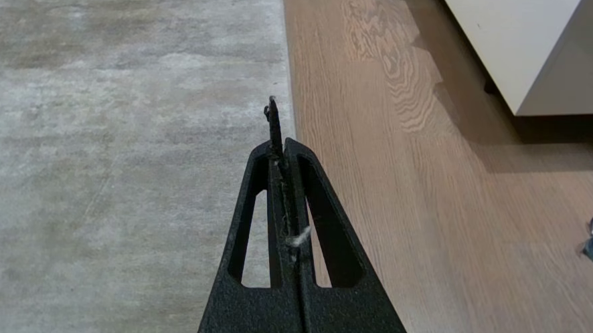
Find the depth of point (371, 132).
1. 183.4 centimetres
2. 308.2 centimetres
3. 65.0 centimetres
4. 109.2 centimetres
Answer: 4
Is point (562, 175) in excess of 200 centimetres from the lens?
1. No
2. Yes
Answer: 1
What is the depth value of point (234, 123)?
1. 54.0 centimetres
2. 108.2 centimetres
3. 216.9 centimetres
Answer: 2
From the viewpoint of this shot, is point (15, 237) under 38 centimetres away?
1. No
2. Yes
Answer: 1
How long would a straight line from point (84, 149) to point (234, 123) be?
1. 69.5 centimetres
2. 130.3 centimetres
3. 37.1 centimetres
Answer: 3
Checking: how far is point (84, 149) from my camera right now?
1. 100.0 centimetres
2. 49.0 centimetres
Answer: 1
